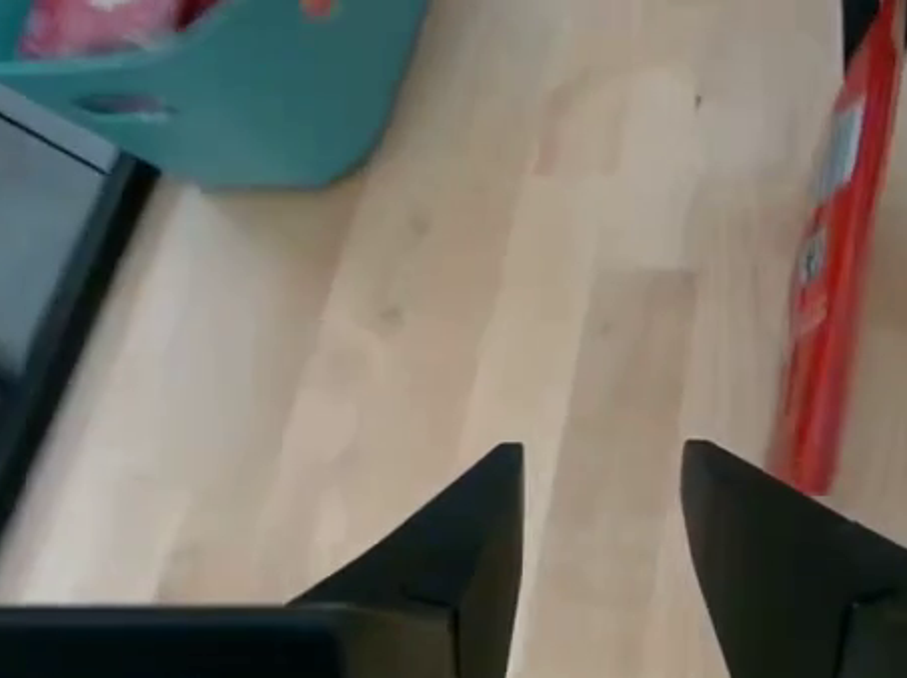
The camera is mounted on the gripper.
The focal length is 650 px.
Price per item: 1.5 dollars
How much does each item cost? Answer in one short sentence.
Each item costs 1.5 dollars.
Along the approach direction, how far is the spot at (839, 261) past the fingertips, in mm? Roughly is fine. Digits only.
78
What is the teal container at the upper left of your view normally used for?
Holding or carrying items
Based on the hand-eye camera, up or down to aim at the spot at (839, 261)?
up
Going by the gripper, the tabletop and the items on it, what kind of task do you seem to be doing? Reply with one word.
Packing
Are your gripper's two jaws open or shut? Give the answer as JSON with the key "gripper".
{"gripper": "open"}
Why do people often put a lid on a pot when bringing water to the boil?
To trap heat and boil faster
